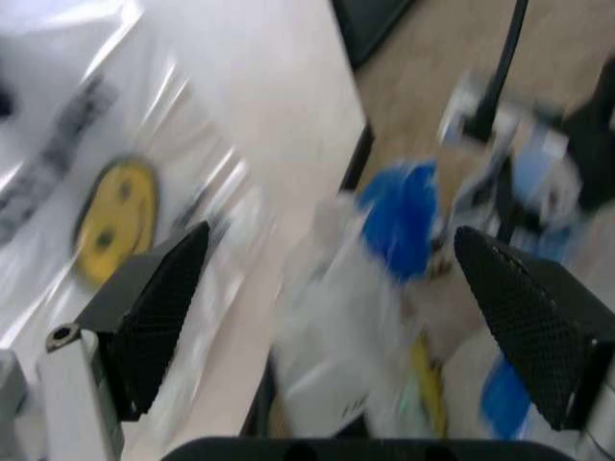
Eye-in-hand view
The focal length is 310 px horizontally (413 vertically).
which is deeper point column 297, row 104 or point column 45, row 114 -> point column 297, row 104
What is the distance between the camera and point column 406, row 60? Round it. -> 92 cm
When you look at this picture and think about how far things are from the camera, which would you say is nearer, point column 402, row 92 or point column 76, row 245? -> point column 76, row 245
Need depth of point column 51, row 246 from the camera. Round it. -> 30 cm
